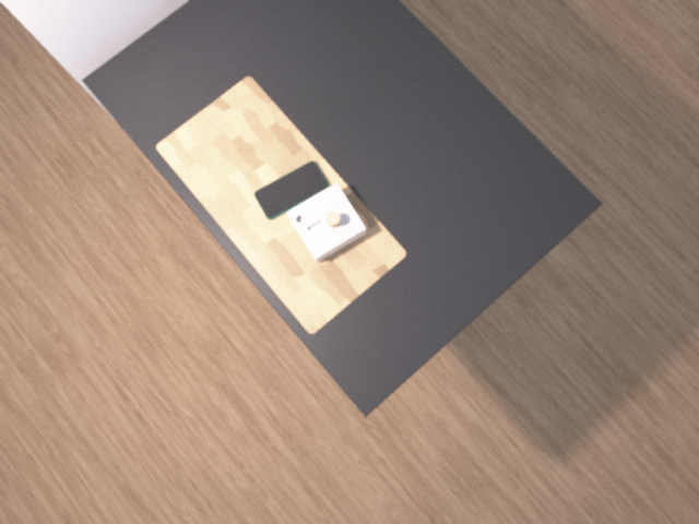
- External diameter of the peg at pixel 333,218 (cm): 2.6
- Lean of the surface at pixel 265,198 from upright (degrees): 90
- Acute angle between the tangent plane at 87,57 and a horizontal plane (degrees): 90
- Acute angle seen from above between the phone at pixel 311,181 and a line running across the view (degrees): 30
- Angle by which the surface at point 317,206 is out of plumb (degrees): 90
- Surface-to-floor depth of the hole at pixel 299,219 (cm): 1.4
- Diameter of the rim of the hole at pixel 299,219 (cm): 1.6
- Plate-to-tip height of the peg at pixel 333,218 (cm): 2.4
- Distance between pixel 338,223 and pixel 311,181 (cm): 12.7
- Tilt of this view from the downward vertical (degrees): 11
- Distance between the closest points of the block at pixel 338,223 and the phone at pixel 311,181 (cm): 1.0
